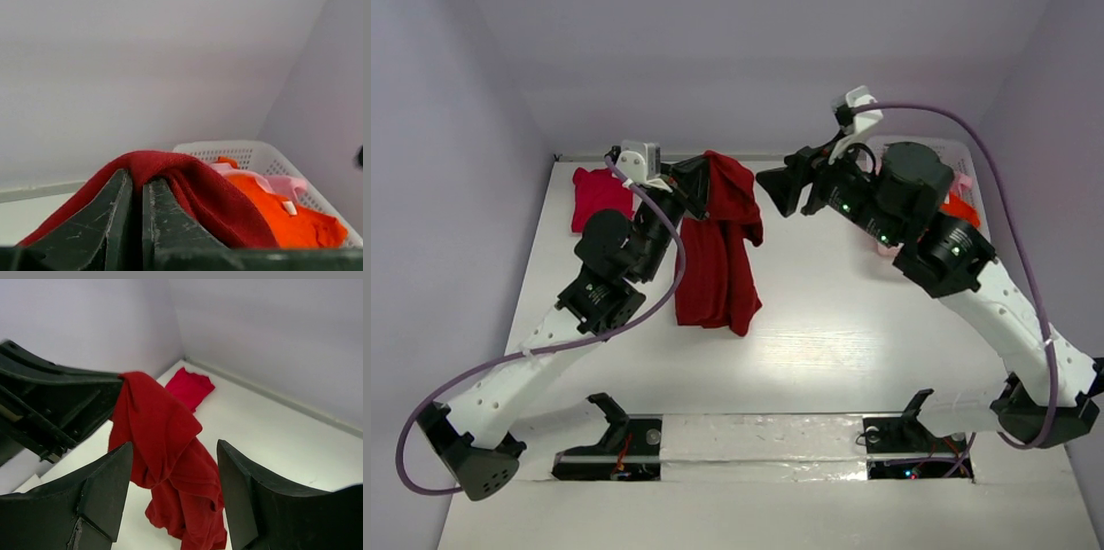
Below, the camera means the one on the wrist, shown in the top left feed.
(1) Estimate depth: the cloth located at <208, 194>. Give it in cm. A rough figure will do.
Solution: Approximately 15 centimeters
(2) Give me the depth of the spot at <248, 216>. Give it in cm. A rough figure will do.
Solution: Approximately 14 centimeters
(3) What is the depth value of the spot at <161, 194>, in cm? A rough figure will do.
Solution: Approximately 12 centimeters
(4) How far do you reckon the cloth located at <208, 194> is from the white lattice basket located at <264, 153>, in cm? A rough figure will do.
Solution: Approximately 80 centimeters
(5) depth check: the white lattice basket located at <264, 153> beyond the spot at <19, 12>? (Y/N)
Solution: Y
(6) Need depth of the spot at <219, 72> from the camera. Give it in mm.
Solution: Approximately 842 millimeters
